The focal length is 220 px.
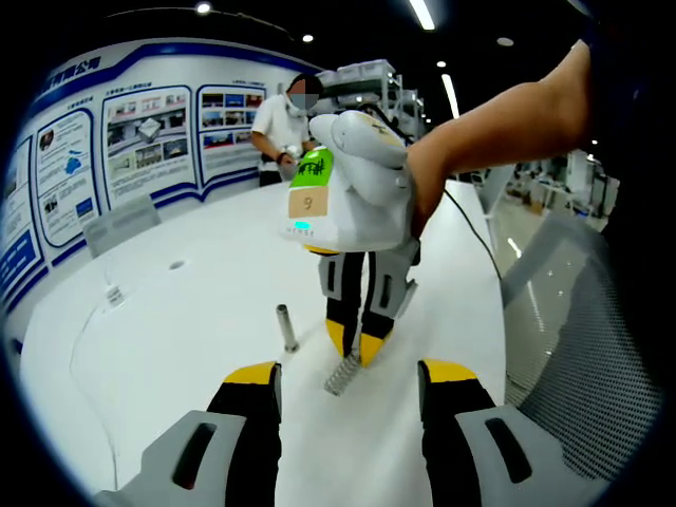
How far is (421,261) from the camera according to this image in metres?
0.392

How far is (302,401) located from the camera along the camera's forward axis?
0.557ft

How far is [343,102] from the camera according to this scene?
280.3 cm

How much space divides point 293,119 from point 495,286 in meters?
1.512

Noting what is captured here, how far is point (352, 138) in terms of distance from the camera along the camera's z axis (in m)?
0.085

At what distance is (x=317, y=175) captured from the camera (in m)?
0.104

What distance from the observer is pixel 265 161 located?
148.8 centimetres

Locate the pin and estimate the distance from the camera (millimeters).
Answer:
(286, 329), 206 millimeters

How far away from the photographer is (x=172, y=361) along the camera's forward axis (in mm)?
188

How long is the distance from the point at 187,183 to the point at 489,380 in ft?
7.955

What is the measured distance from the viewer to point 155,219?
790 mm

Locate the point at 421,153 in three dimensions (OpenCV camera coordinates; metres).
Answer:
(0.061, -0.084, 0.157)

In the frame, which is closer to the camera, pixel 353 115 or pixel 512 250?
pixel 353 115

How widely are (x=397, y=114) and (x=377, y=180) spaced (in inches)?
119.02

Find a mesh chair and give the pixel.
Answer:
(592, 349)

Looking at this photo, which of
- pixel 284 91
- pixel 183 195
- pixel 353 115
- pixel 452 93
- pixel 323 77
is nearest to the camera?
pixel 353 115

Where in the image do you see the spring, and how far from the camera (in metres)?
(342, 373), 0.193 metres

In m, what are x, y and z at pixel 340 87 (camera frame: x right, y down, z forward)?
(-0.052, -2.067, 2.106)

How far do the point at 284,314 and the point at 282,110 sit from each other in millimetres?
1486

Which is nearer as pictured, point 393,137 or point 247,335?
point 393,137
